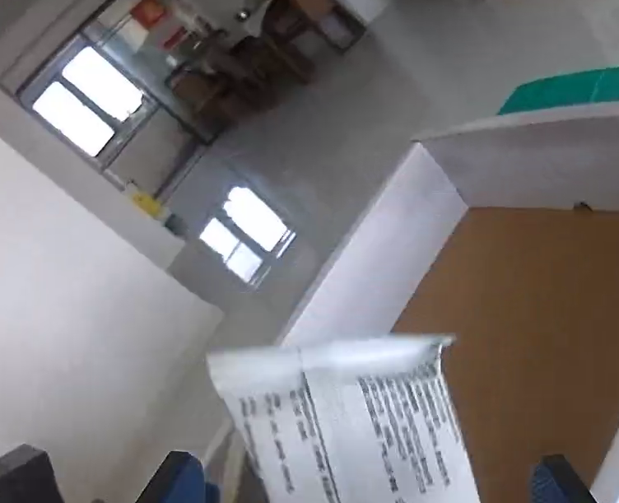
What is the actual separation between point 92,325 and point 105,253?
32.5 cm

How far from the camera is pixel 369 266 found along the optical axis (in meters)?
0.48

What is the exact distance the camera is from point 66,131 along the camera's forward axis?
498.7 centimetres

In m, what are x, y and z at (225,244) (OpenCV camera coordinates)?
(-0.480, -0.048, 2.884)

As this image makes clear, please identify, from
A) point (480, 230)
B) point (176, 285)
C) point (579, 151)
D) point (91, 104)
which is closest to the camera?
point (579, 151)

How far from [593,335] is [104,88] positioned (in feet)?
18.58

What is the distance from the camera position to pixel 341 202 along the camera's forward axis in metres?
2.20

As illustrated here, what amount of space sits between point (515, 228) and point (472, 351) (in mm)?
133

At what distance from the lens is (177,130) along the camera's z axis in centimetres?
530.9

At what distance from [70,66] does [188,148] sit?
1.67m

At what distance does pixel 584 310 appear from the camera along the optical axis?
1.107 feet

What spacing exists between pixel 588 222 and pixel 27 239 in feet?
7.00

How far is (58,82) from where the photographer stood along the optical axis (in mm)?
4833

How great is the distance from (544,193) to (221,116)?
5.05 meters

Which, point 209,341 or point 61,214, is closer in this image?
point 61,214

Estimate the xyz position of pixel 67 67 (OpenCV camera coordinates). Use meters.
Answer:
(-2.640, -2.051, 4.840)

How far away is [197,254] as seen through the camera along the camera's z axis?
316.0 cm

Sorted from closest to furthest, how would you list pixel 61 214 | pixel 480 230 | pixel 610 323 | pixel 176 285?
pixel 610 323
pixel 480 230
pixel 61 214
pixel 176 285

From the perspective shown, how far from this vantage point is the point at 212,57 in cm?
455.6

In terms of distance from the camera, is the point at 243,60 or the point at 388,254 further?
the point at 243,60

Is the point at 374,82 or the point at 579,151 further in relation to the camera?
the point at 374,82

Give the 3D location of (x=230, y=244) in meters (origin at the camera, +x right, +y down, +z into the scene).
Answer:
(-0.435, -0.046, 2.808)

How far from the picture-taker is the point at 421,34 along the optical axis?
297.9cm
